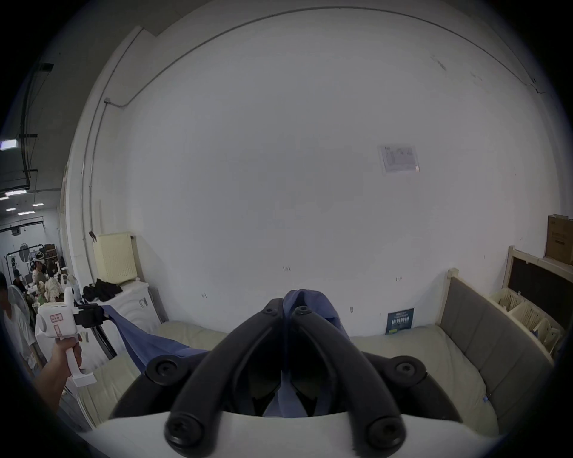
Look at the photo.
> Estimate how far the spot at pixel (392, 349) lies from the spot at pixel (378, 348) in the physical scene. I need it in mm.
75 millimeters
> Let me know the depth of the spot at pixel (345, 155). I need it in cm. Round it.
77 centimeters
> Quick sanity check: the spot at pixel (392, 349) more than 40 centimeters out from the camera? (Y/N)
Y
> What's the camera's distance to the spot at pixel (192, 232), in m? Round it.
1.02 meters
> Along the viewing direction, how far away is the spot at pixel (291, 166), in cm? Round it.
83 centimeters
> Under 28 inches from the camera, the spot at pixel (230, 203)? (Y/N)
N
